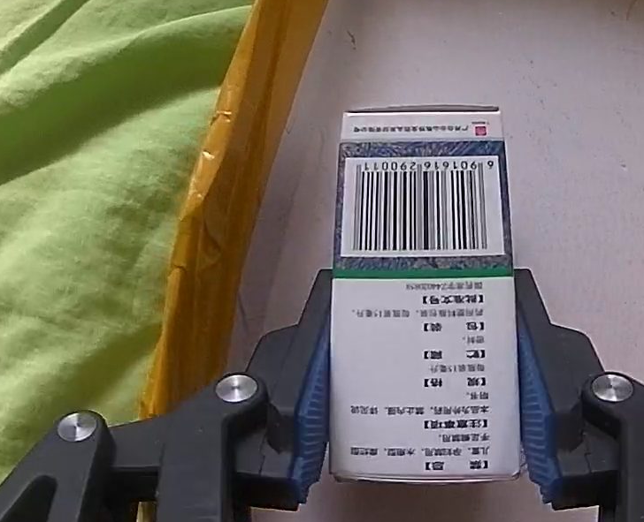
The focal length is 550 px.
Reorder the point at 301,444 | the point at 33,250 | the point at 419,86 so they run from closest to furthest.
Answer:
the point at 301,444 < the point at 33,250 < the point at 419,86

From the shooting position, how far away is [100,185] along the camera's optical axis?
13.8 cm

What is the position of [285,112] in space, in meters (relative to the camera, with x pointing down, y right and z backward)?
(-0.038, -0.010, -0.137)

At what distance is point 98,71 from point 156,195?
0.142 feet

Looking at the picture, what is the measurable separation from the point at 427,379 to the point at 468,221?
0.031 m

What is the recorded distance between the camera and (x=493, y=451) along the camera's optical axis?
3.60 inches

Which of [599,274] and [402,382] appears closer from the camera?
[402,382]

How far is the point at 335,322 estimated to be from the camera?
0.101 meters

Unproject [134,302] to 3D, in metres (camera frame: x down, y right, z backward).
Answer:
(0.012, -0.048, -0.133)

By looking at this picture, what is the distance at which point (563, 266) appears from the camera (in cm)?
13.5

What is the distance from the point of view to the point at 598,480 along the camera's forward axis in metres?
0.068

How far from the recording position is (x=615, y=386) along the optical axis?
0.249 ft

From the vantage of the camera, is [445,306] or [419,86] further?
[419,86]

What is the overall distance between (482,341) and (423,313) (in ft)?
0.039

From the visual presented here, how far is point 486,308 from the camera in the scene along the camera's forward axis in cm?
9.7

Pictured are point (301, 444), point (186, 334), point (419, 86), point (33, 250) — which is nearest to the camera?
point (301, 444)

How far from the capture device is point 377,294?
0.101 m

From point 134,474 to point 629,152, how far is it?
0.151 m

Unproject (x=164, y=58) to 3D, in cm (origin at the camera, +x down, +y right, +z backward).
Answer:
(-5.7, -4.8, -15.0)

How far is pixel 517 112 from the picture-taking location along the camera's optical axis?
0.147m

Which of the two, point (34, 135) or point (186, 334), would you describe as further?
point (34, 135)

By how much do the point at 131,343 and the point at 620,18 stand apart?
7.19 inches

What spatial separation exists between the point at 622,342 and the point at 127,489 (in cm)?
12.1
